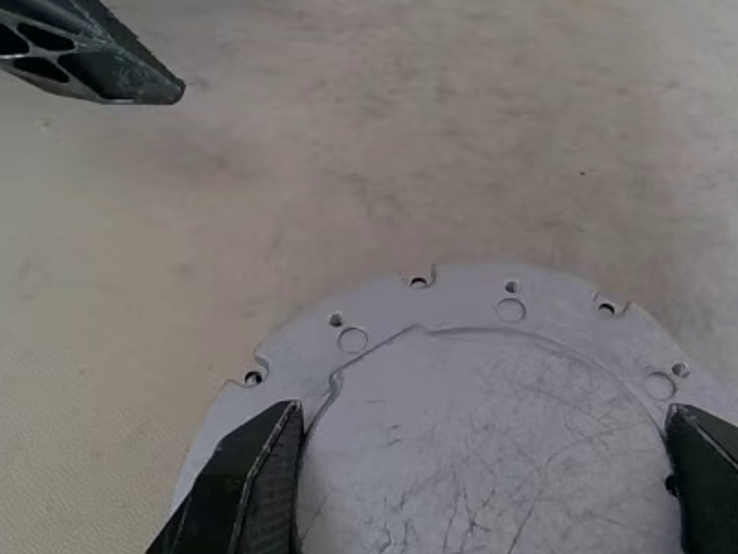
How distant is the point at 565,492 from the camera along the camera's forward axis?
9.4 centimetres

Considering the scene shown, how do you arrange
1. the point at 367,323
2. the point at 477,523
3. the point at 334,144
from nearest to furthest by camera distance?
the point at 477,523 → the point at 367,323 → the point at 334,144

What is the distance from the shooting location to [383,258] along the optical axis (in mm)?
179

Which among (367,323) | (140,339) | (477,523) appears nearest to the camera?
(477,523)

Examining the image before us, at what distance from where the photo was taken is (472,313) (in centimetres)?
11.6

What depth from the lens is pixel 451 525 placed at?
9.2 centimetres

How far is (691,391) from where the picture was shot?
0.348 ft

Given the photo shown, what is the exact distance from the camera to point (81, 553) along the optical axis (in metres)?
0.13

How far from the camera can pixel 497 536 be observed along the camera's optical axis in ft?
0.30

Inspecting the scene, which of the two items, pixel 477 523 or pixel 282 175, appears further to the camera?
pixel 282 175

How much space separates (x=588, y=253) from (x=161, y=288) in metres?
0.10

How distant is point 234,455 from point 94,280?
102 mm

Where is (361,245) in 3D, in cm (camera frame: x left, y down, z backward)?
(0.1, -0.8, -18.2)

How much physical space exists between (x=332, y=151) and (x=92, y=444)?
0.10 metres

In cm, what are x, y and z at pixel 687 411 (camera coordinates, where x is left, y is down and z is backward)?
(-4.5, 1.9, -9.9)

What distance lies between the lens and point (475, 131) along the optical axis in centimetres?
20.8

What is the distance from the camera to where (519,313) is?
11.6 cm

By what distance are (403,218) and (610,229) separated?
2.04 inches

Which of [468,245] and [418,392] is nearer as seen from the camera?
[418,392]

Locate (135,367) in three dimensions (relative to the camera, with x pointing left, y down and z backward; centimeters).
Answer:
(5.0, 1.9, -15.9)

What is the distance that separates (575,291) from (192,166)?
120 millimetres

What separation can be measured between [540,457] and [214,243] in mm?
110

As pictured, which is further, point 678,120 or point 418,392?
point 678,120
